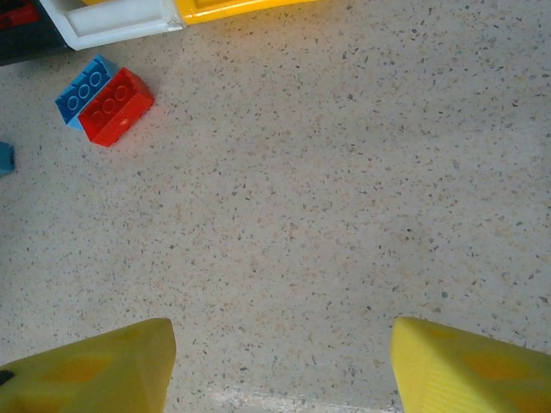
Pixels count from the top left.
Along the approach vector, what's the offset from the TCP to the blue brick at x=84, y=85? Roughly 0.25 m.
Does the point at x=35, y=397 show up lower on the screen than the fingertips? Yes.
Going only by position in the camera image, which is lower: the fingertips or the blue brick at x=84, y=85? The fingertips are lower in the camera image.
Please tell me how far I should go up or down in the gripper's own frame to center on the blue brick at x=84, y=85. Estimate: 0.04 m up.
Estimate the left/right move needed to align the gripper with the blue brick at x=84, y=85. Around 0.18 m to the left.
